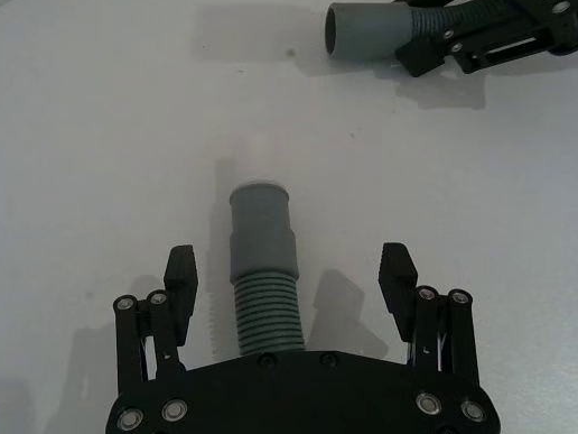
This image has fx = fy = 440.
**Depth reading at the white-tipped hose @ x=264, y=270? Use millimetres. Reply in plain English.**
167 mm, roughly.

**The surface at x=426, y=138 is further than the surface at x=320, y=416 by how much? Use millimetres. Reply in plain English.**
It's 137 mm farther away.

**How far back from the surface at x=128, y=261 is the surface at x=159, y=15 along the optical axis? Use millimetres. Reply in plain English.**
74 mm, approximately.

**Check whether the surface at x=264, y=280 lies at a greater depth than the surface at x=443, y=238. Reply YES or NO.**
NO

